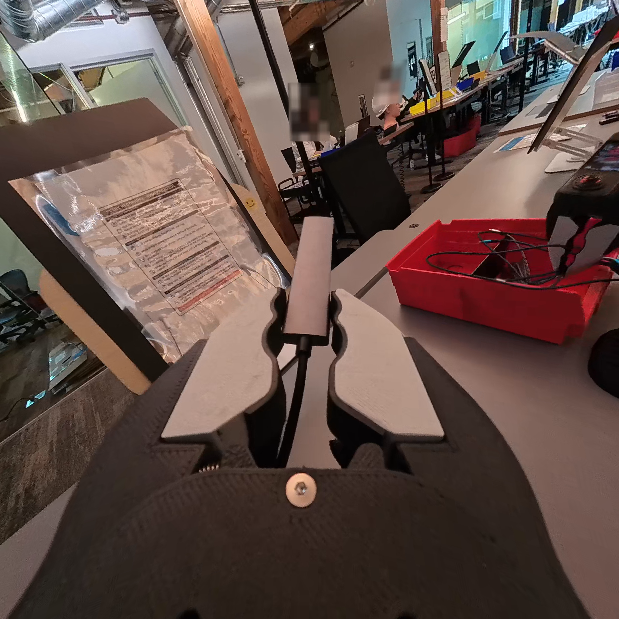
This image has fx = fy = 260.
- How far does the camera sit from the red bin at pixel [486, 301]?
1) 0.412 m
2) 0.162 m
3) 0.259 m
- 1
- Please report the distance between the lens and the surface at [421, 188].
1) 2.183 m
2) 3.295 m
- 2
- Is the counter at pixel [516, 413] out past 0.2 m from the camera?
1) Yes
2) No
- 1
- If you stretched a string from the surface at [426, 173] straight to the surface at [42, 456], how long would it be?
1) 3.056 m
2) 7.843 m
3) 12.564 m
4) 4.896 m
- 4
